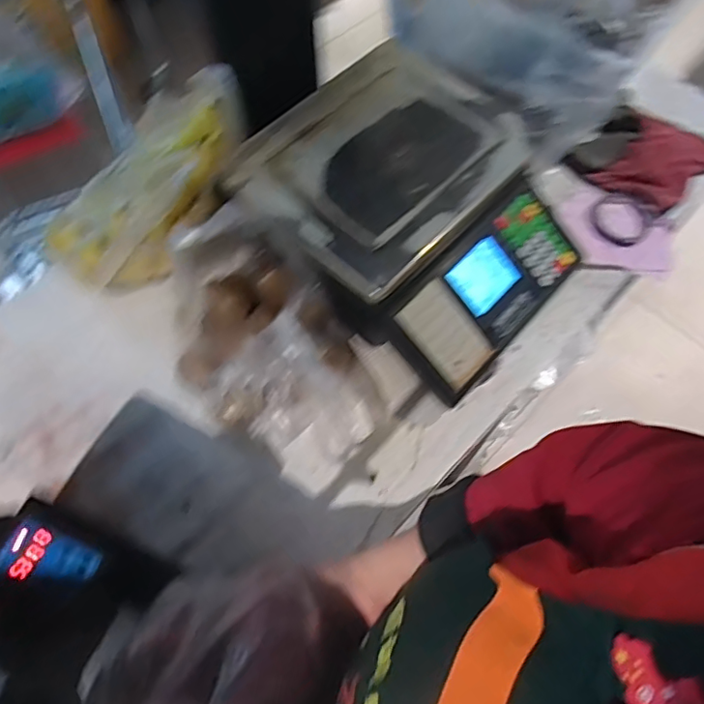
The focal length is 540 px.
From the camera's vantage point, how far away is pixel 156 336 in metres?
0.742

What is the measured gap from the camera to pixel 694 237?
75.10 inches

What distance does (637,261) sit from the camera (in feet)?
2.669

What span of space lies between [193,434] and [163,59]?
1.712 metres

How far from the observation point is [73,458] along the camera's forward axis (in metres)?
0.699

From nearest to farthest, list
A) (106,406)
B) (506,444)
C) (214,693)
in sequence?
(214,693) < (106,406) < (506,444)

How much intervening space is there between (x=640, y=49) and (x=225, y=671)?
976mm

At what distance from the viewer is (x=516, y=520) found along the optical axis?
16.08 inches

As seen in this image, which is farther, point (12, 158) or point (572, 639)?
point (12, 158)

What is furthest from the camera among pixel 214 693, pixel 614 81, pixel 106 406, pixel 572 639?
pixel 614 81

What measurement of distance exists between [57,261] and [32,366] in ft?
0.477

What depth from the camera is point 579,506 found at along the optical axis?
1.135 ft

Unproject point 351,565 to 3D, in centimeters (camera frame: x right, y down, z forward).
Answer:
(0.0, 19.4, 49.2)

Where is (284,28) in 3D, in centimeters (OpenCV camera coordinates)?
(-9.1, -43.7, 74.2)

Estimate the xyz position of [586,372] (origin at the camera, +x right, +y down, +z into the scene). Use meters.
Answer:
(0.632, 0.056, 1.454)

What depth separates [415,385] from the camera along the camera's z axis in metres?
0.718

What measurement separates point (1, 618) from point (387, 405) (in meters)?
0.485

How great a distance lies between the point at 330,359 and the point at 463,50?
54.5 centimetres

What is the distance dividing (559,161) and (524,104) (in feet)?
0.360

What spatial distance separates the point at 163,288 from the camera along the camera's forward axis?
742 millimetres

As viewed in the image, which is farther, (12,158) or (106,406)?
(12,158)

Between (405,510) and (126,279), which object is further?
(126,279)

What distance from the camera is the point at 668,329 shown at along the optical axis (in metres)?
1.613
